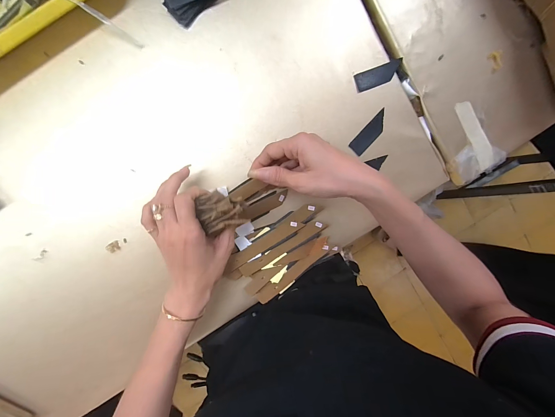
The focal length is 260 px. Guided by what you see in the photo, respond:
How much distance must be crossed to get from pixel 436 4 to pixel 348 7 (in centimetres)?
11.4

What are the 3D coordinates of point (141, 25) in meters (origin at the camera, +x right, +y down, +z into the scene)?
(-0.158, -0.213, 0.298)

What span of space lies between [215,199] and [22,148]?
24.8 centimetres

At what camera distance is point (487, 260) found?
2.746 feet

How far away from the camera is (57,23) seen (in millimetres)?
283

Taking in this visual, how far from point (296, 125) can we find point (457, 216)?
116.3 cm

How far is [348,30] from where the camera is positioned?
0.33 metres

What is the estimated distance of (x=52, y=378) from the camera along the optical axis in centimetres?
34.2

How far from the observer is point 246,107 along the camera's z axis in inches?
12.89

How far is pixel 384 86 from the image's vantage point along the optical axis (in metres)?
0.34

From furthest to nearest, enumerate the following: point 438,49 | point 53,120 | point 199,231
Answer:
1. point 438,49
2. point 53,120
3. point 199,231

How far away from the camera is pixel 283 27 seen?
0.32m

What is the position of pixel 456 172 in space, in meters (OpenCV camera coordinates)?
(0.252, -0.051, 0.361)

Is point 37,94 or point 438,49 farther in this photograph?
point 438,49

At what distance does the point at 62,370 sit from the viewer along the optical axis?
1.118 ft

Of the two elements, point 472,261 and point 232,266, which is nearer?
point 472,261

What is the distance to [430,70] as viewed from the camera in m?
0.34

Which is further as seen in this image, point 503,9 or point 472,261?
point 503,9

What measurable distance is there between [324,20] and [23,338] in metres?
0.56

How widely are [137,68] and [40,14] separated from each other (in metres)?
0.09

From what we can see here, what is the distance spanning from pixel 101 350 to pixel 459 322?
17.87 inches

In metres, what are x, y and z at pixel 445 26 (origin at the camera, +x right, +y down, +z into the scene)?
(0.218, -0.236, 0.332)

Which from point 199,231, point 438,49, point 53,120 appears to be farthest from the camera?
point 438,49
